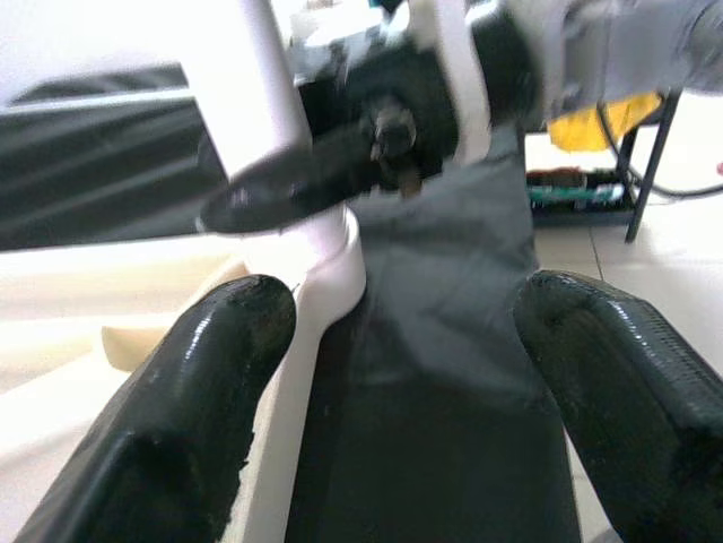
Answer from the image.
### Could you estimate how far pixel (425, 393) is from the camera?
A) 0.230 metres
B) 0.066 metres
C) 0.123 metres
A

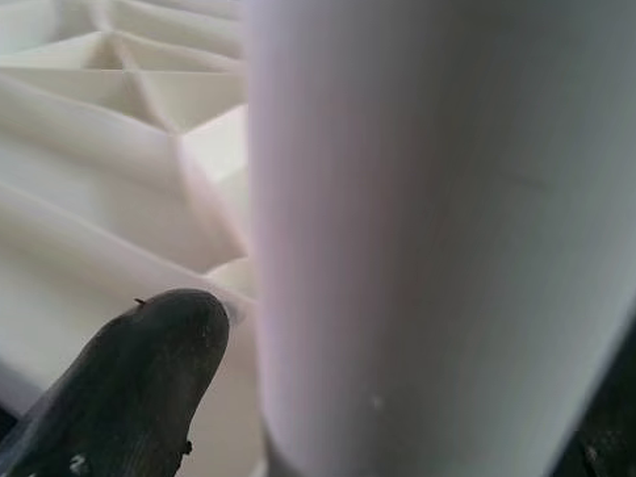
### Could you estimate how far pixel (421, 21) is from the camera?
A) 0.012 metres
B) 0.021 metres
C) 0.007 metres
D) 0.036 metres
D

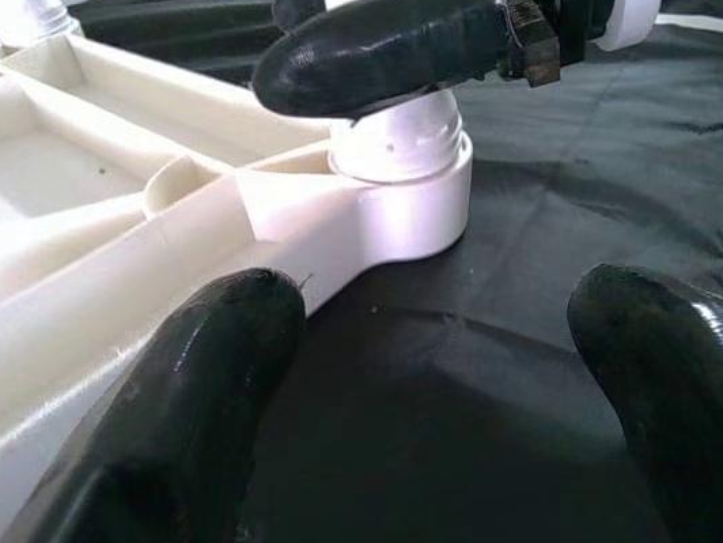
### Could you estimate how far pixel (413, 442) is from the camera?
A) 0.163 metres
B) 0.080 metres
A

